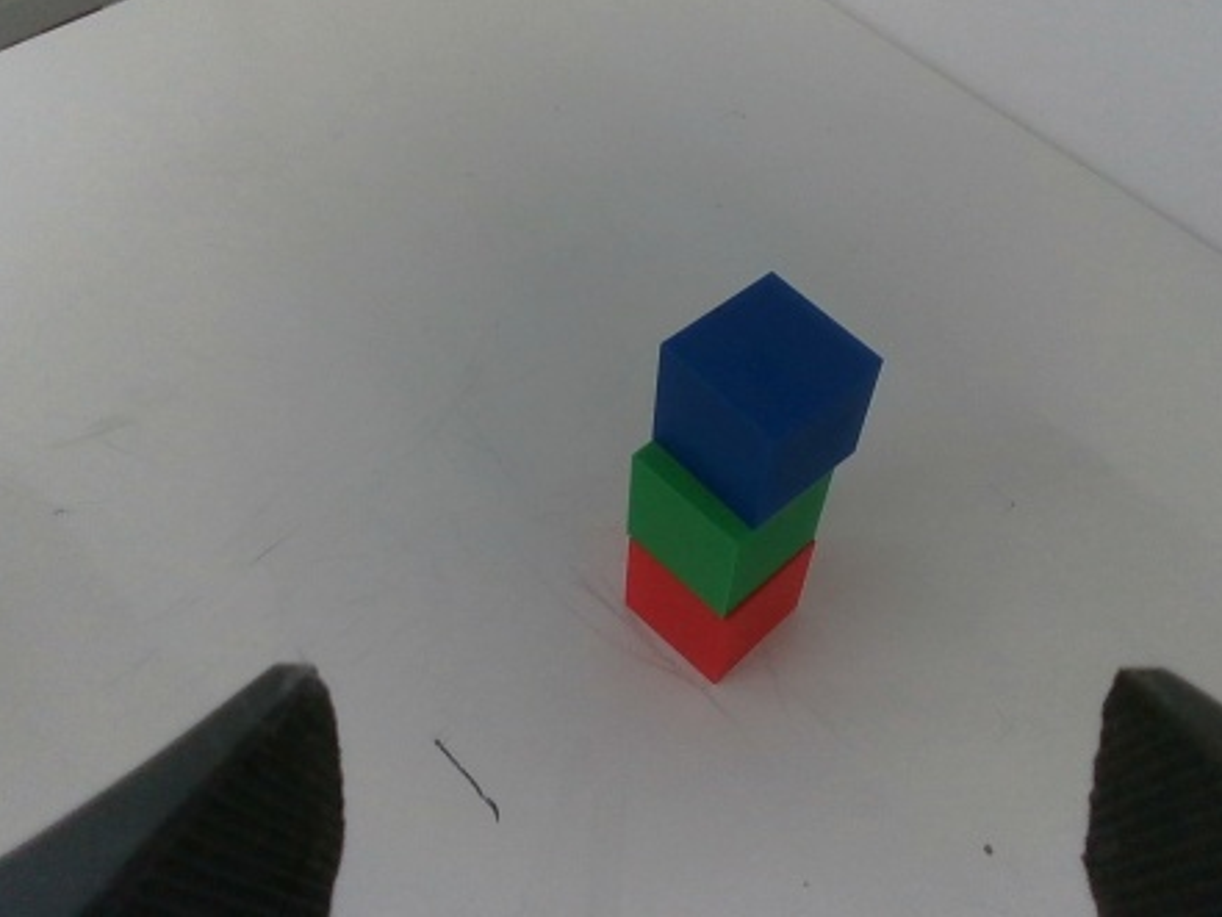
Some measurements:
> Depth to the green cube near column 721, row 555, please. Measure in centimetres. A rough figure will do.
The green cube near column 721, row 555 sits about 42 cm away.
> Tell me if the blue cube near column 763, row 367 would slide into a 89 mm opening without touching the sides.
Yes
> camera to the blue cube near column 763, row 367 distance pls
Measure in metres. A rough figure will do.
0.38 m from the camera.
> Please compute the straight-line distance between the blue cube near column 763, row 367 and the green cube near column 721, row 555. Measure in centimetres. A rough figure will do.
roughly 7 cm
